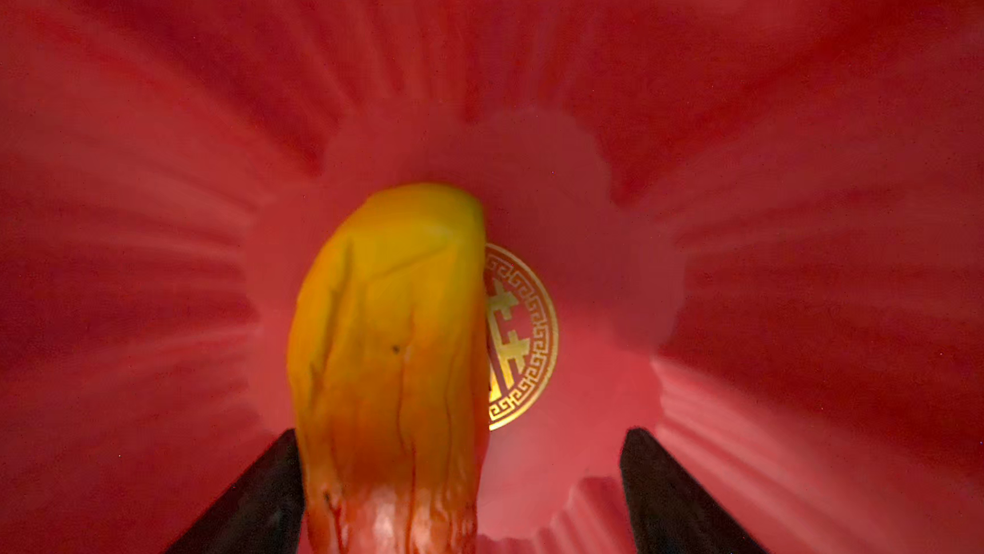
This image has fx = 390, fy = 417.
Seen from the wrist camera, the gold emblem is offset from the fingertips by 0.7 inches right.
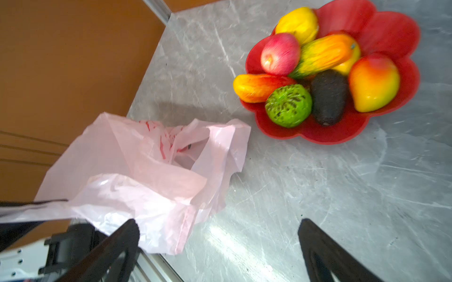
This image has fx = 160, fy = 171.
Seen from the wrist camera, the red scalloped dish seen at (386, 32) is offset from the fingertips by 10.0 inches right.
